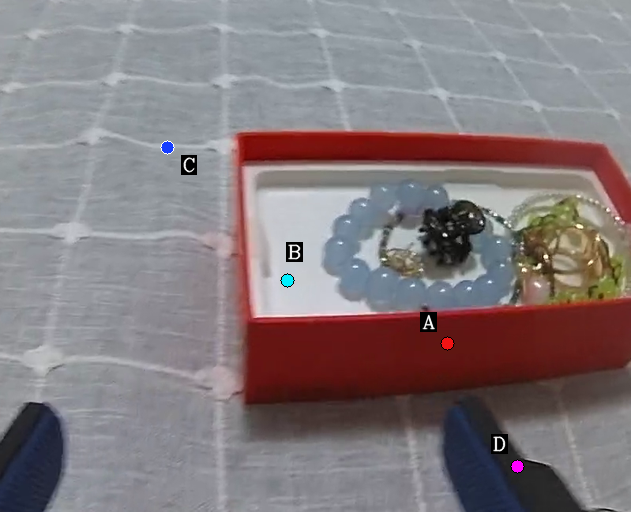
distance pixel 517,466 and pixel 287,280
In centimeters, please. About 13.3 centimetres apart.
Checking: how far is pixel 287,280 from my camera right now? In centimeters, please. It's 21.2 centimetres away.
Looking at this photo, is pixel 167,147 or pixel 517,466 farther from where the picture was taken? It's pixel 167,147.
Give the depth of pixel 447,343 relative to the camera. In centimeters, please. Maybe 19.7 centimetres.
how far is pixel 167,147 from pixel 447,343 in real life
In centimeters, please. The distance is about 19.1 centimetres.
